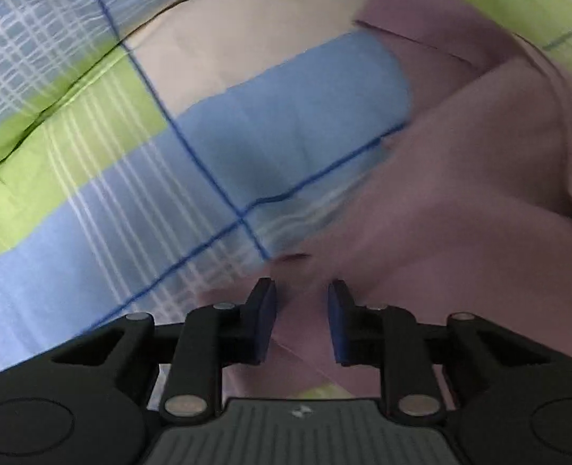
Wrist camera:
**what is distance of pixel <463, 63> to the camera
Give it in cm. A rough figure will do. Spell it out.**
Nineteen centimetres.

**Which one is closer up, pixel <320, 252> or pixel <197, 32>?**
Pixel <320, 252>.

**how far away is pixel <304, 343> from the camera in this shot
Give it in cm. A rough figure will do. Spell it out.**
Fifteen centimetres.

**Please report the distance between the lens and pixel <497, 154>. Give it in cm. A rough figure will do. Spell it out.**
Sixteen centimetres.

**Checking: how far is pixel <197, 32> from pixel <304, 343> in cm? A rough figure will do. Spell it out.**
Sixteen centimetres.

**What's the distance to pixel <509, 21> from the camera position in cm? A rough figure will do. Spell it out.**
Nineteen centimetres.

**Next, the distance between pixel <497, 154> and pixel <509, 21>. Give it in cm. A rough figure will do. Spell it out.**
Ten centimetres.

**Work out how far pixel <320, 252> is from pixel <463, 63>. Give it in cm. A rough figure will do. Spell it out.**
Thirteen centimetres.

